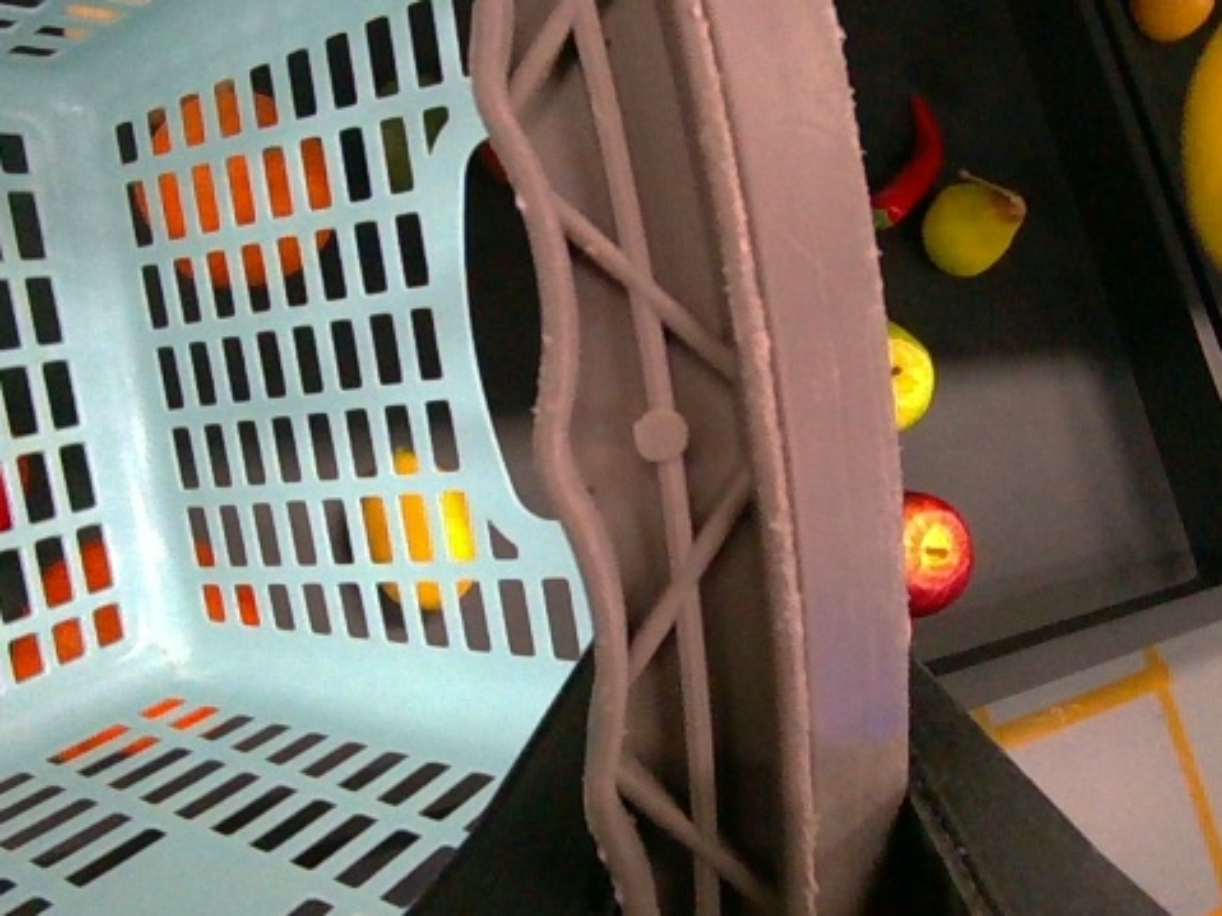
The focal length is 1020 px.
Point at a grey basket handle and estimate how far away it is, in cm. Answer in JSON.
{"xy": [720, 419], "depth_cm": 6.9}
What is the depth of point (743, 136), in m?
0.065
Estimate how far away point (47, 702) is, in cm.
30.2
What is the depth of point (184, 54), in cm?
29.6
